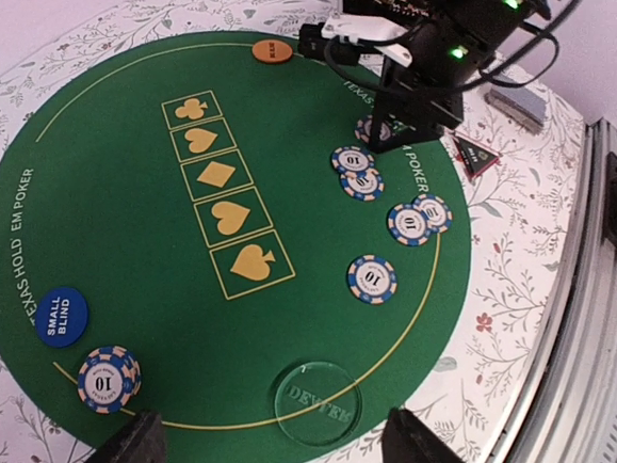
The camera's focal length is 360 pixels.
If the blue button seen at x=61, y=318 is nudged a bit to the right in the camera view, does the horizontal gap between it and the chip seen at x=372, y=276 shrink?
a) no
b) yes
-> b)
Nudge the blue button seen at x=61, y=318 a little rightward in the picture: are the chip seen at x=372, y=276 and the blue button seen at x=61, y=318 then closer together or further apart?
a) closer together
b) further apart
-> a)
